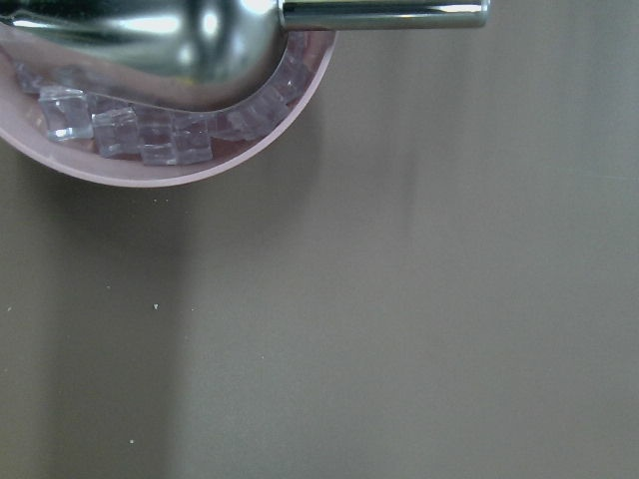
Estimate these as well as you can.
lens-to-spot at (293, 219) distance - 33 cm.
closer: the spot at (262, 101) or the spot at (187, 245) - The spot at (262, 101).
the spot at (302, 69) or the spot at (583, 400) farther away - The spot at (583, 400).
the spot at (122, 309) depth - 32 cm.
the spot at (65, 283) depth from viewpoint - 32 cm.
